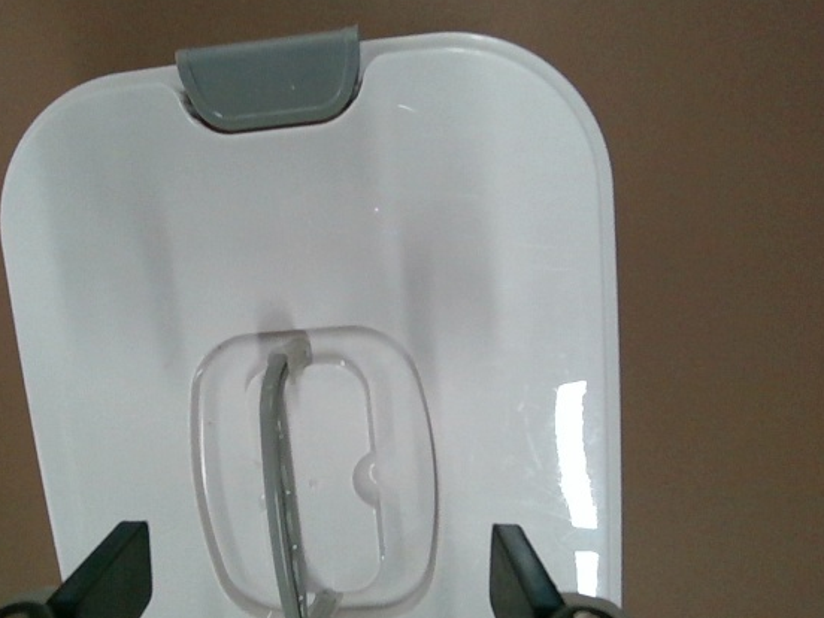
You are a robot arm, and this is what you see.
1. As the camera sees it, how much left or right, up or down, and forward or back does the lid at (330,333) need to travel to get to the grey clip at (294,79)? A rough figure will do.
Left: 1 centimeter / up: 9 centimeters / back: 2 centimeters
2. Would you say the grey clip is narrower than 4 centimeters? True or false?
True
